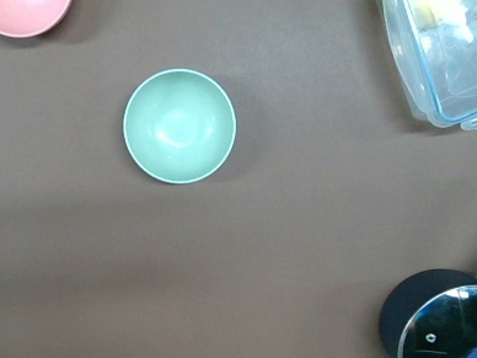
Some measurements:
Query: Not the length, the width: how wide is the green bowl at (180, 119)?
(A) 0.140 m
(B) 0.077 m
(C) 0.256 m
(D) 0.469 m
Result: A
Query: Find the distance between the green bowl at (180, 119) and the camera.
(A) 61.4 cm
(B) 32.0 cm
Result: A
